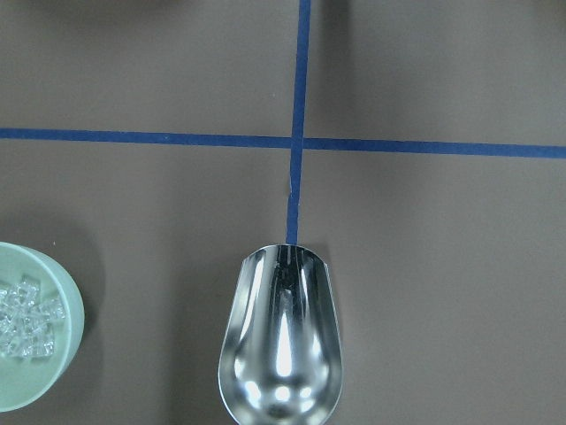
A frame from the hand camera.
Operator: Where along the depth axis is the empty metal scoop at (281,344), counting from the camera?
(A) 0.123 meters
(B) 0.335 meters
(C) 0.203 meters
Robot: (B)
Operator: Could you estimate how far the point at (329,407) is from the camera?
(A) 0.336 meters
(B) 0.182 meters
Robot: (A)
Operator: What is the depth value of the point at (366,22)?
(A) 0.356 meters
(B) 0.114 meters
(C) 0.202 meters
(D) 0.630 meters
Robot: (A)
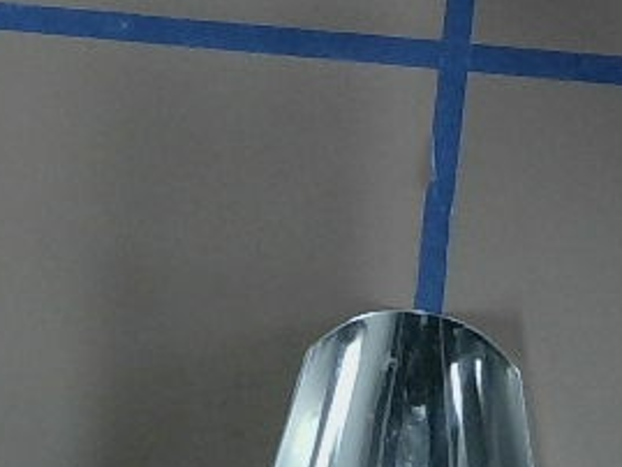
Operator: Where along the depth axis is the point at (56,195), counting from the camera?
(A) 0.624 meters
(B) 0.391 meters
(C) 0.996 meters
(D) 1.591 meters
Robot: (B)
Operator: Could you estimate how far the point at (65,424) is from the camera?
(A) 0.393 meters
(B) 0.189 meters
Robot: (A)
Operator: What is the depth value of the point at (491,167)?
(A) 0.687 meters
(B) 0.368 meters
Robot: (B)
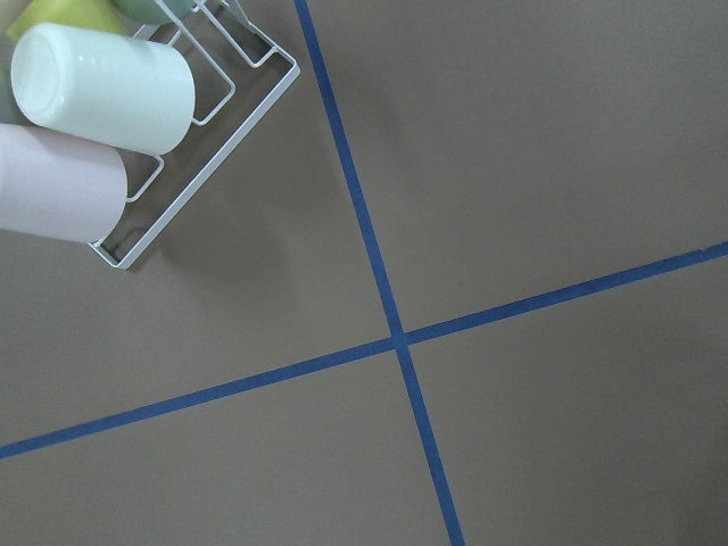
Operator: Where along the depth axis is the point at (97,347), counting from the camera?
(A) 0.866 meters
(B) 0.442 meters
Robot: (B)
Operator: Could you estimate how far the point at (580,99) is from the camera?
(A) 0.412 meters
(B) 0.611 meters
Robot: (A)
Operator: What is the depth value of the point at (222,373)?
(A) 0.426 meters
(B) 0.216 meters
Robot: (A)
